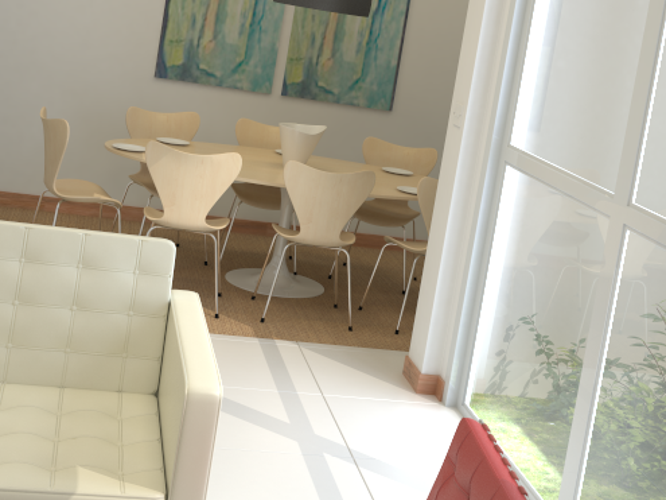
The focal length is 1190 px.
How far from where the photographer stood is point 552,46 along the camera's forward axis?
197 inches

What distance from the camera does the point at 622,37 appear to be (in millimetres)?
4327

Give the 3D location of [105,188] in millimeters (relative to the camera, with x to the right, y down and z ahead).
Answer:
(-1592, -440, 8449)

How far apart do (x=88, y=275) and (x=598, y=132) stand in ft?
6.36

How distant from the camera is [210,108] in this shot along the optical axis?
27.7ft

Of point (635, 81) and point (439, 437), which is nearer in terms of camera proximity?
point (635, 81)

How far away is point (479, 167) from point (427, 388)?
1099 mm

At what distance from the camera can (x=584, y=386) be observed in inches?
172

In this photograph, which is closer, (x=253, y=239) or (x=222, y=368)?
(x=222, y=368)

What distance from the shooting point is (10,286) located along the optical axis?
3900mm

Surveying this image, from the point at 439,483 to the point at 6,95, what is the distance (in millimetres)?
5874

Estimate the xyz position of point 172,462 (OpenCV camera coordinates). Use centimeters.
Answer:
(-43, 56, 333)

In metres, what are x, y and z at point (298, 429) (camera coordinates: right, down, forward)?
(-0.14, 0.74, 5.14)

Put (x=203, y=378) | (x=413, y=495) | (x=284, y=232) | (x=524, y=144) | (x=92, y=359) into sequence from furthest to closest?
(x=284, y=232) > (x=524, y=144) > (x=413, y=495) > (x=92, y=359) > (x=203, y=378)

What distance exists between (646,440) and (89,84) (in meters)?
5.41

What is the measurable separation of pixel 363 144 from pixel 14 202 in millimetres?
2457

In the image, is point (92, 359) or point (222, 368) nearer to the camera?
point (92, 359)

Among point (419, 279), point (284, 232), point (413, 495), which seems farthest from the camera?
point (419, 279)

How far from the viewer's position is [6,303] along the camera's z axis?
154 inches

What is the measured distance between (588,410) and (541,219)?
0.93 metres

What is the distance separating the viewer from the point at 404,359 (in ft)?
20.8

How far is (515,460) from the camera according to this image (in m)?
4.97

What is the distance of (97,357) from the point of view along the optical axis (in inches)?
156
